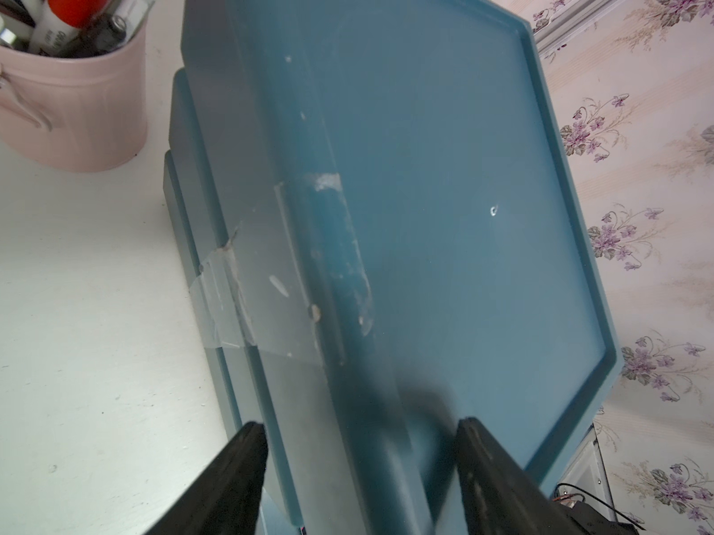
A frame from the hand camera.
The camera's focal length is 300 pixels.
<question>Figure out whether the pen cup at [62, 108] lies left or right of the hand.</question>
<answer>Left.</answer>
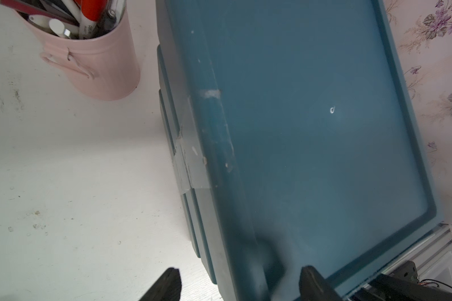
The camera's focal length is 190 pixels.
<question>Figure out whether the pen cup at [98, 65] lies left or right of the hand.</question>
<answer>Left.</answer>
